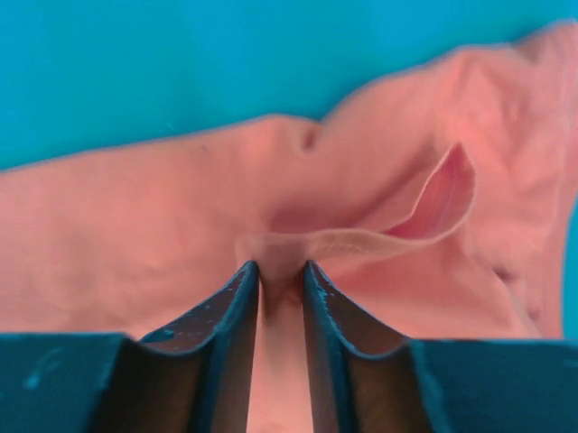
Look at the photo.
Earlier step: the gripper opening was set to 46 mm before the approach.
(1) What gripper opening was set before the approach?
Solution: The gripper opening was set to 46 mm.
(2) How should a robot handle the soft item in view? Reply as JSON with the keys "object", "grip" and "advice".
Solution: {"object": "salmon-pink cloth", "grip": "pinch a raised fold", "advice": "lift slowly and avoid dragging or snagging the fabric"}
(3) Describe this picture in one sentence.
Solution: A dark two-fingered gripper is at a raised fold of a salmon-pink cloth that lies on a bright blue surface.
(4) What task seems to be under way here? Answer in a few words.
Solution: Grasping or folding a cloth
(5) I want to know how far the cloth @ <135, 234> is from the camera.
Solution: 0.182 m
